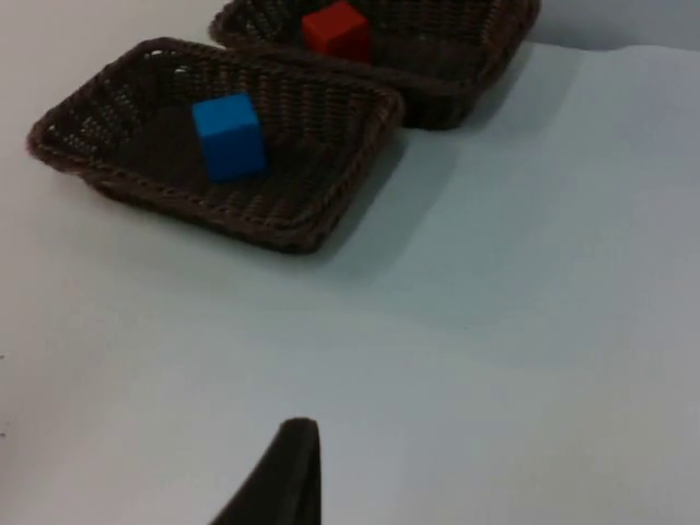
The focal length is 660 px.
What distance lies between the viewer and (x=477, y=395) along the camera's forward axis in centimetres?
44.6

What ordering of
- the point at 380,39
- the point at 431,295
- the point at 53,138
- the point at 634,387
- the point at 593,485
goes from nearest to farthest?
the point at 593,485, the point at 634,387, the point at 431,295, the point at 53,138, the point at 380,39

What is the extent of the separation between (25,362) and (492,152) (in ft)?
1.39

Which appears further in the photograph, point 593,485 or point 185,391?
point 185,391

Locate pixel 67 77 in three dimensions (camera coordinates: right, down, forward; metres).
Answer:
(-0.314, -0.228, 0.752)

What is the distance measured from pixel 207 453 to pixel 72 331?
0.16 m

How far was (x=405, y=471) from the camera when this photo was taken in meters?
0.41

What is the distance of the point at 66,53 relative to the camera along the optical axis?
0.79m

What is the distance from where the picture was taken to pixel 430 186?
0.58 meters

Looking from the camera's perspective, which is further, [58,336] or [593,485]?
[58,336]

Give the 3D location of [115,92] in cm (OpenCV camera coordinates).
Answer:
(-21.9, -17.8, 63.2)

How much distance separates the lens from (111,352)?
0.49 meters

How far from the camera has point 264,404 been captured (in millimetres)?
455

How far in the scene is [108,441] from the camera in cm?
44.6

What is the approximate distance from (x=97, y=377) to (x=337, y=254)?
0.663 feet

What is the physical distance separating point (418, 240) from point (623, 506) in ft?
0.81

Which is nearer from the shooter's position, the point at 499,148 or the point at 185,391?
the point at 185,391

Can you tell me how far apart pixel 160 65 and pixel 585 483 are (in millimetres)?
536

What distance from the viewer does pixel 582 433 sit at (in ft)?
1.38

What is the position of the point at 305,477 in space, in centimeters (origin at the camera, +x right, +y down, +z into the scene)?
(-0.6, 2.7, 9.3)

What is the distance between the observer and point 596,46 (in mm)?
724

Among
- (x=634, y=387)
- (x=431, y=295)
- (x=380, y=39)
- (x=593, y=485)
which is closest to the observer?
(x=593, y=485)

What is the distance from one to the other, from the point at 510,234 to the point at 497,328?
0.10 meters
